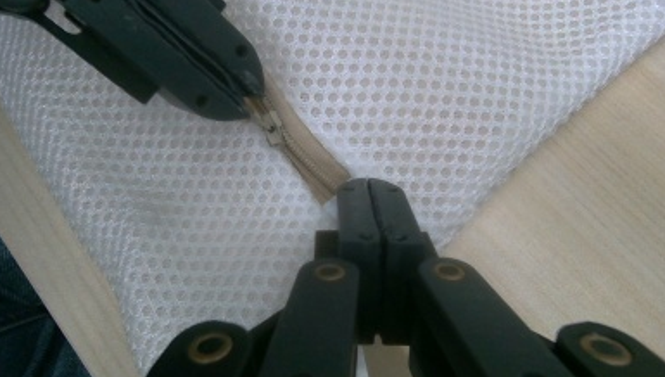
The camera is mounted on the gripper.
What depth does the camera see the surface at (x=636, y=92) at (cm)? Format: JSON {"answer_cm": 12}
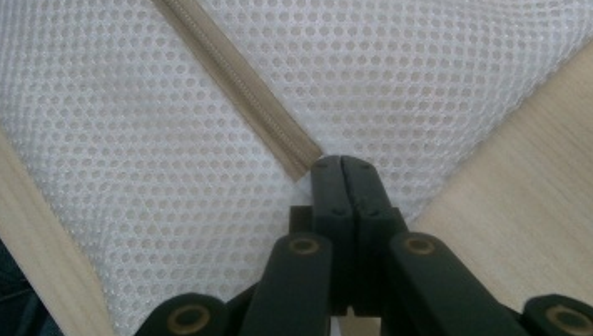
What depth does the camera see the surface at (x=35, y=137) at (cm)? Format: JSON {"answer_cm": 12}
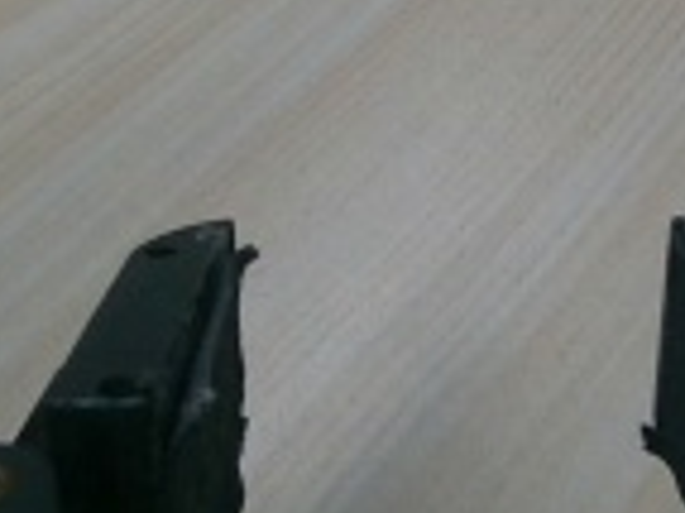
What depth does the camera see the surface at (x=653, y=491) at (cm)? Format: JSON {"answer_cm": 14}
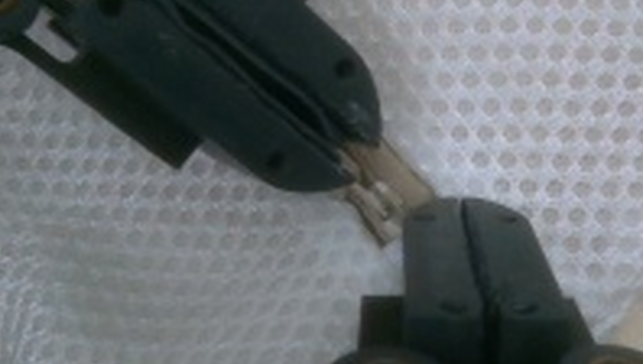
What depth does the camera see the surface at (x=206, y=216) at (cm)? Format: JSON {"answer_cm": 10}
